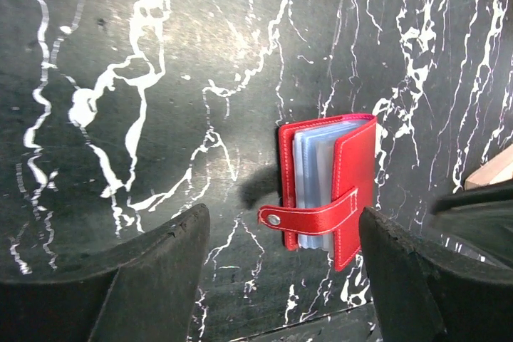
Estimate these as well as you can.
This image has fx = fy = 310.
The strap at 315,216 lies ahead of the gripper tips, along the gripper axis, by 2.4 centimeters.
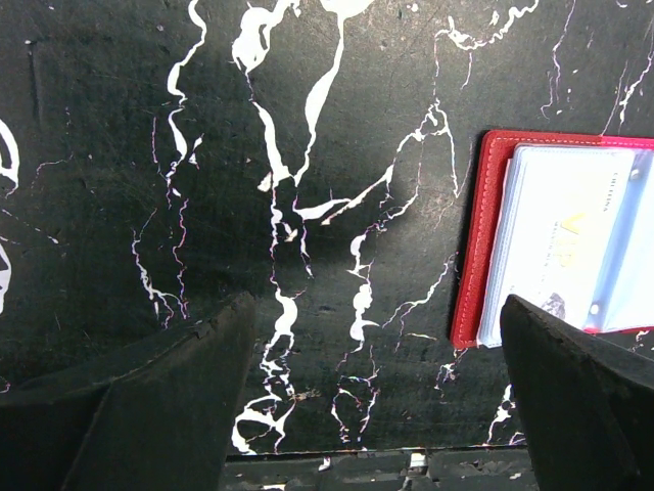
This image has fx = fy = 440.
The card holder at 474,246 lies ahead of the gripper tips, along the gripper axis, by 4.4 centimeters.
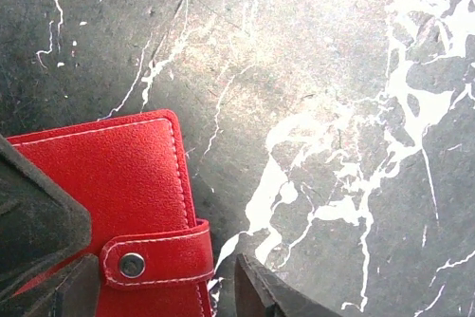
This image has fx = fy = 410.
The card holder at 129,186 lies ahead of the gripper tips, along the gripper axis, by 1.8 centimeters.
